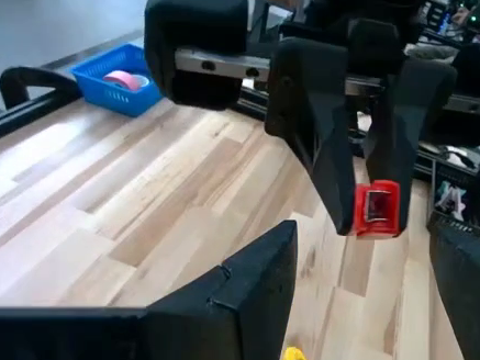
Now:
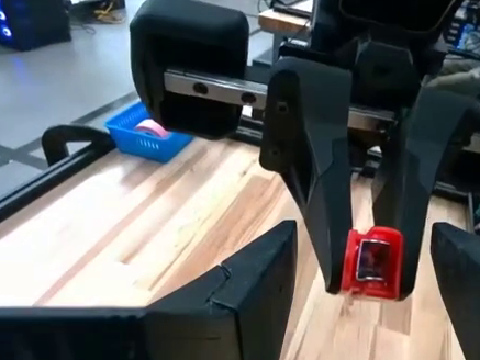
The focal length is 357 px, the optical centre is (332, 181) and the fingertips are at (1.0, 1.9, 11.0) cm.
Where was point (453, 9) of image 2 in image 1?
out of view
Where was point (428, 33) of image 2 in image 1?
[410, 7]
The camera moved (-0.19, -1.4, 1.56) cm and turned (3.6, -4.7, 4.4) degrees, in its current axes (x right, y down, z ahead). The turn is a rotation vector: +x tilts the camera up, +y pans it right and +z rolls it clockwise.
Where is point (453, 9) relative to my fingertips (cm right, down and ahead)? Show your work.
Same point in image 1: out of view, so can't triangulate
Depth ≈ 14.8 cm
Right of the camera = (x − centre x) × depth / focal length = (453 − 332) × 14.8 / 357 = 5.0 cm
Down from the camera = (y − centre y) × depth / focal length = (9 − 181) × 14.8 / 357 = -7.1 cm
From the fingertips = (right, down, depth) − fingertips = (5.0, -7.1, 14.8) − (1.0, 1.9, 11.0) = (4.0, -9.0, 3.8) cm
Between the fingers? no
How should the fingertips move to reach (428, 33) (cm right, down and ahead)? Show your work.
Same point in image 1: (410, 7)
Lens distortion: too large to triangulate
Depth ≈ 15.8 cm
Right of the camera = (x − centre x) × depth / focal length = (428 − 332) × 15.8 / 357 = 4.2 cm
Down from the camera = (y − centre y) × depth / focal length = (33 − 181) × 15.8 / 357 = -6.6 cm
From the fingertips = (right, down, depth) − fingertips = (4.2, -6.6, 15.8) − (1.0, 1.9, 11.0) = (3.2, -8.5, 4.8) cm
Between the fingers? no
